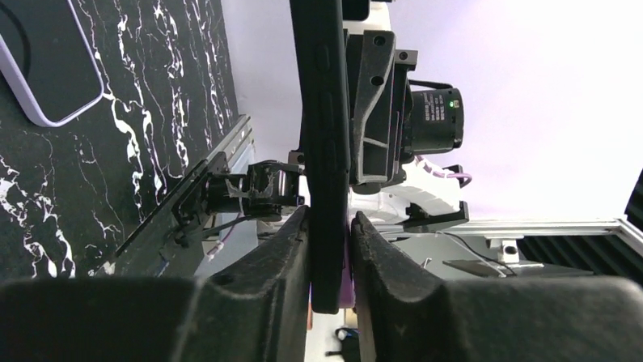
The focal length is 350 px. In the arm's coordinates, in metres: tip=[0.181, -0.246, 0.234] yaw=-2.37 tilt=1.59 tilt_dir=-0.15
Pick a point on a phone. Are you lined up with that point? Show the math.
Phone: pixel (48, 68)
Going straight down, the gripper lands: left of the picture
Gap right in the picture: about -0.074 m (measured parallel to the ground, though from here the point appears right of the landing spot)
Gap up in the picture: about 0.121 m
Picture right, in the arm's axes = (cos(yaw), sin(yaw)) = (cos(-2.37), sin(-2.37)) = (-0.717, -0.697)
Picture up, in the arm's axes = (-sin(yaw), cos(yaw)) = (0.697, -0.717)
Move = gap right * picture right + gap up * picture up = -0.074 * (-0.717, -0.697) + 0.121 * (0.697, -0.717) = (0.137, -0.035) m
Goal = tip + move = (0.181, -0.246) + (0.137, -0.035) = (0.318, -0.281) m
Distance to move = sqrt(0.137^2 + (-0.035)^2) = 0.141 m
Lined up (within 0.02 m)? 0.141 >= 0.02, so no
